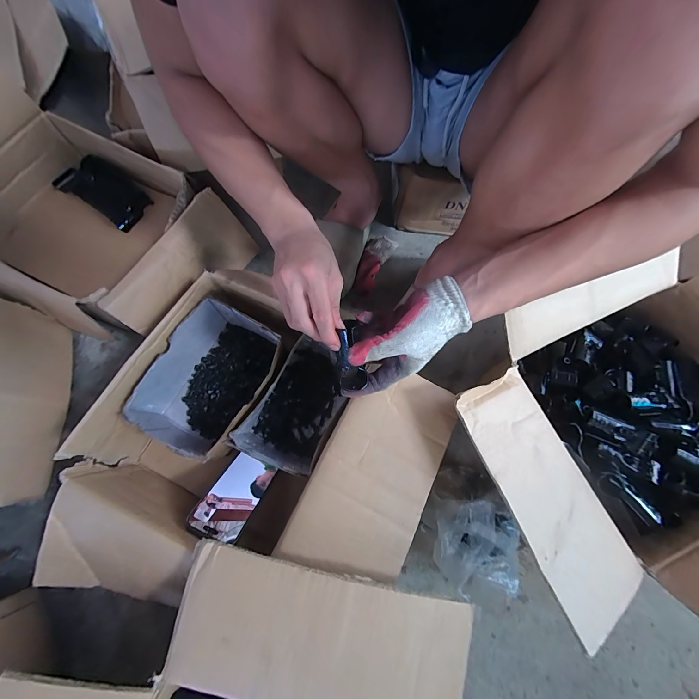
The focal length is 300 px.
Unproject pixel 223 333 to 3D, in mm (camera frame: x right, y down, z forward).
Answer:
(-230, -29, 544)

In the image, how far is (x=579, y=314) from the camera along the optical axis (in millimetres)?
425

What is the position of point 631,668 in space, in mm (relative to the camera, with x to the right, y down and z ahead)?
(395, 447, 418)

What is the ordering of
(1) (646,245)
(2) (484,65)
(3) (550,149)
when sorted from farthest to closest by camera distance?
(2) (484,65), (1) (646,245), (3) (550,149)

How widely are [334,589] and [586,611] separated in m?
0.246

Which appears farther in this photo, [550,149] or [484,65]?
[484,65]

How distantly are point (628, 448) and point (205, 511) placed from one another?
22.16 inches

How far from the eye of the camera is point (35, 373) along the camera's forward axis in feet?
1.644

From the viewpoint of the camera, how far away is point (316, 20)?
0.791 ft

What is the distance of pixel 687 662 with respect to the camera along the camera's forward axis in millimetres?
422

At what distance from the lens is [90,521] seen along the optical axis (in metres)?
0.359

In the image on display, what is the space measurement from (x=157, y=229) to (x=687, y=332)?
973mm

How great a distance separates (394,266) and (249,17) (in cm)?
44.0

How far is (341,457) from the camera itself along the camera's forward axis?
370 millimetres

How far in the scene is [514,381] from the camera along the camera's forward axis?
398 millimetres

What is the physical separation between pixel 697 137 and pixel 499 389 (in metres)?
0.271

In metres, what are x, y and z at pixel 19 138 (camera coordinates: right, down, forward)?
(-0.599, -0.383, 0.542)

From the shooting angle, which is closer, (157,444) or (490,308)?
(490,308)

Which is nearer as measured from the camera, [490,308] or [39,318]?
[490,308]

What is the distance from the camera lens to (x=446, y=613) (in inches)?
12.18

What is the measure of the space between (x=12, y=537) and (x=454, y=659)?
65.0cm

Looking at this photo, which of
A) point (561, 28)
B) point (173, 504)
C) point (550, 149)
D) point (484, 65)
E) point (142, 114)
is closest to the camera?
point (561, 28)

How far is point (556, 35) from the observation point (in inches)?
8.07
